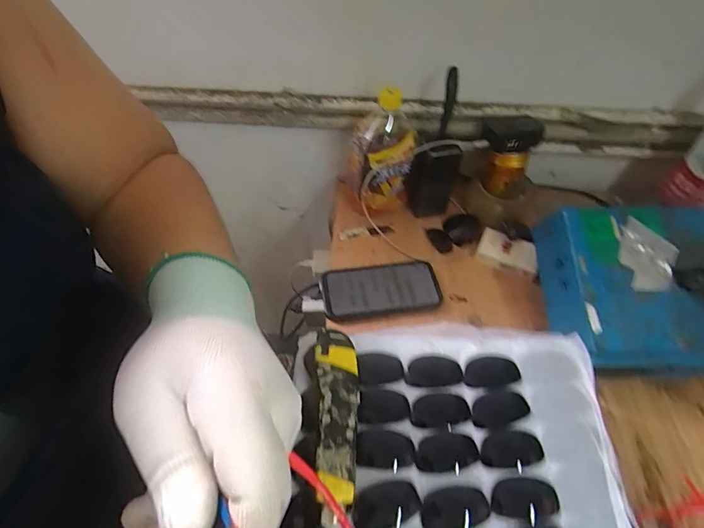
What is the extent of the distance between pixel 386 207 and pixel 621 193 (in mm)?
496

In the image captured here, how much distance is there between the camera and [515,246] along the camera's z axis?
63.2 cm

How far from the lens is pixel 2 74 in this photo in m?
0.21

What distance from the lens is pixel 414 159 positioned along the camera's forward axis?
1.969 ft

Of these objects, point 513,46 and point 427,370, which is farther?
point 513,46

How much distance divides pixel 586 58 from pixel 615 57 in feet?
0.13

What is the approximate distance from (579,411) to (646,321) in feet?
0.53

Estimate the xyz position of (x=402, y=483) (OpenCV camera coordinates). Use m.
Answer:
(0.041, 0.179, 0.334)

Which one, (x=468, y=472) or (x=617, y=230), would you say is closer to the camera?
(x=468, y=472)

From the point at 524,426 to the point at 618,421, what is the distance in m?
0.22

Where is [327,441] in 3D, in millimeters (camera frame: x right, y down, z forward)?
(-20, 144, 331)

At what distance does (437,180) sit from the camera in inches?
24.38

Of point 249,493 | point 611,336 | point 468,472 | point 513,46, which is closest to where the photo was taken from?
point 249,493

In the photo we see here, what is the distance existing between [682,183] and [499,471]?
0.59m

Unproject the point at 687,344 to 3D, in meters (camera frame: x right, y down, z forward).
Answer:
(0.372, 0.089, 0.453)

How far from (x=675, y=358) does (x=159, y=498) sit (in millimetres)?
528

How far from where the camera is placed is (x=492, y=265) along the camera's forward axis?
621 mm

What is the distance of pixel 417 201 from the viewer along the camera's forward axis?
66.0 centimetres

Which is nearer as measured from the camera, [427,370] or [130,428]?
[130,428]

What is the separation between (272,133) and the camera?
661 mm

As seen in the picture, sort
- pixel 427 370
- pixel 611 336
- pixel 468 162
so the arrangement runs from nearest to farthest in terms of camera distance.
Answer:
pixel 427 370
pixel 611 336
pixel 468 162

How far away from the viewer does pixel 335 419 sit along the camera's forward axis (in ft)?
1.13

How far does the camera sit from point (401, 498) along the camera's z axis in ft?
1.11
